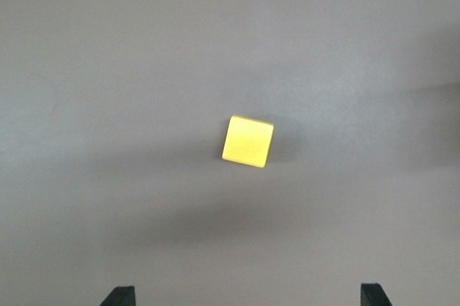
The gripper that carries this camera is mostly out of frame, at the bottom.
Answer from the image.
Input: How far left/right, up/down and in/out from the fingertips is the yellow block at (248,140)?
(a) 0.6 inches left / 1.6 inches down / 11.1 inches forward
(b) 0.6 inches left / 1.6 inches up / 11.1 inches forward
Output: b
